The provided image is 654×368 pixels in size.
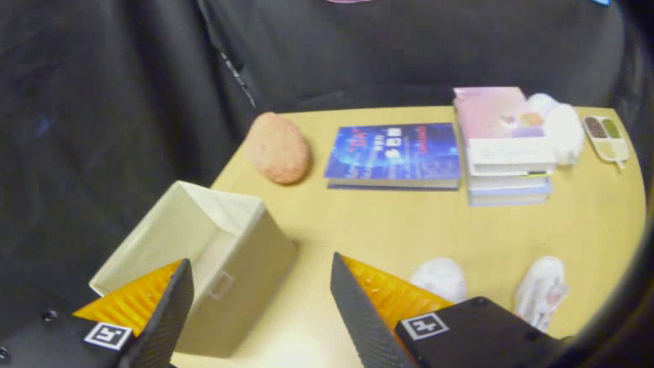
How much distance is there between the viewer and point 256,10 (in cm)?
62.8

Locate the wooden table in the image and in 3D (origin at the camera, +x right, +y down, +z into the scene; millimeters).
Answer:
(390, 230), at (105, 86, 434)

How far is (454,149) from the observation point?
0.48 meters

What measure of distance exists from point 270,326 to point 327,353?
0.321 ft

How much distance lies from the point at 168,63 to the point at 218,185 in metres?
0.42

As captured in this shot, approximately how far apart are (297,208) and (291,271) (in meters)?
0.14

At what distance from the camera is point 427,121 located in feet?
1.94

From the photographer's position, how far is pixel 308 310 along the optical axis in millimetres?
364

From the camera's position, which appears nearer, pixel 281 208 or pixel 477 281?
pixel 477 281

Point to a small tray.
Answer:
(606, 135)

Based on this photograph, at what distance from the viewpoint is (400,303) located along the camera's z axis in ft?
0.34

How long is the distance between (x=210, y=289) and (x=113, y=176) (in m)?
0.50

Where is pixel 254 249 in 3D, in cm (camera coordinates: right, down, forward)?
(-8.3, 9.1, 31.7)

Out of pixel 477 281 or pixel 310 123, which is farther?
pixel 310 123

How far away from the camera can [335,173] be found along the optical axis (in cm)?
51.2

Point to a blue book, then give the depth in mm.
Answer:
[395, 156], 505 mm

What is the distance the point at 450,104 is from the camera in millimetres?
743

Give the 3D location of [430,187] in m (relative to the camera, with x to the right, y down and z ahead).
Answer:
(0.187, 0.011, 0.474)

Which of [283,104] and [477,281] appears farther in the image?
[283,104]

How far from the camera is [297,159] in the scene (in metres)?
0.55

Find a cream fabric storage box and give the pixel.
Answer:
(214,256)
